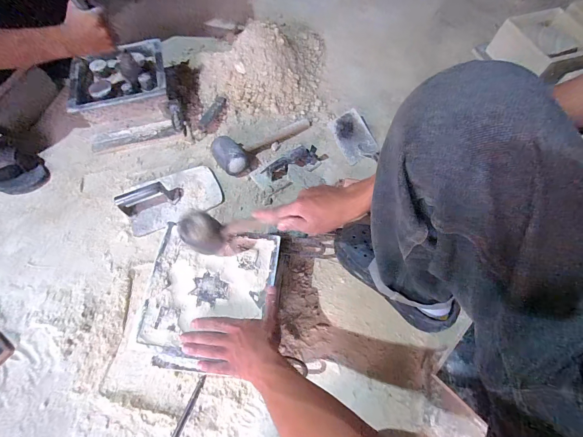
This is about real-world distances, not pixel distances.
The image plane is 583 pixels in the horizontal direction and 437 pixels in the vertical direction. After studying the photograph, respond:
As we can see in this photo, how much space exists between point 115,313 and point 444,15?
4.825ft

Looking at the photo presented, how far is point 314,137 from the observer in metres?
0.866

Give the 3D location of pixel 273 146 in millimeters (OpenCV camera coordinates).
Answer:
(-51, -199, 835)

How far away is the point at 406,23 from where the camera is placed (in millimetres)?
1126

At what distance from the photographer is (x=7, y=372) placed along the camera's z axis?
60.4cm

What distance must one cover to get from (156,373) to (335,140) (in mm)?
692

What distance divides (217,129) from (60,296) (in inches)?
22.04

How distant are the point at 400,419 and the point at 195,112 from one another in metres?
0.898

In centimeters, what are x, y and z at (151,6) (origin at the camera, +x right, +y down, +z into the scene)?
(-51.9, -78.4, 111.0)

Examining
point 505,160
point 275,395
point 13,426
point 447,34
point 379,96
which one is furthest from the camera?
point 447,34

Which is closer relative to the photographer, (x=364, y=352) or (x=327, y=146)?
(x=364, y=352)

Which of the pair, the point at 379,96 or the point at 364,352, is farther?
the point at 379,96

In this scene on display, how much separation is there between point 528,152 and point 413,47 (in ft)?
3.325

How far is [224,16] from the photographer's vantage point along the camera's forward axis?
45.08 inches

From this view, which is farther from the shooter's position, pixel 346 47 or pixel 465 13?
pixel 465 13

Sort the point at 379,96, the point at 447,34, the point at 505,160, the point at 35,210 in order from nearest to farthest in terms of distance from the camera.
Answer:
the point at 505,160, the point at 35,210, the point at 379,96, the point at 447,34

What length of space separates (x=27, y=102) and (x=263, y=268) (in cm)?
89.9

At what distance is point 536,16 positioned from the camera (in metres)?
0.936

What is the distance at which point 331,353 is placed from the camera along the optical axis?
23.32 inches

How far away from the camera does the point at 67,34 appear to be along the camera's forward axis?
626 millimetres

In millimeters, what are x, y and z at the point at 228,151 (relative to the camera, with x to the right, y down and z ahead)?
(-153, -163, 735)

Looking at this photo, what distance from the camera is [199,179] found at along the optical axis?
2.545ft

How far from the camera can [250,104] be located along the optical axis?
34.78 inches
